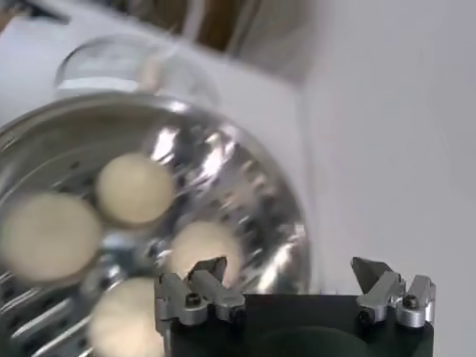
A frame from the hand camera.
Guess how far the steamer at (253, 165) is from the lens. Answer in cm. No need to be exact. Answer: 38 centimetres
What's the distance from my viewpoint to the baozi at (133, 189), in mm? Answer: 322 millimetres
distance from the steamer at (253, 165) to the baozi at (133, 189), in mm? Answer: 131 millimetres
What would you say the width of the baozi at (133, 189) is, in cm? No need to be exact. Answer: 7 centimetres
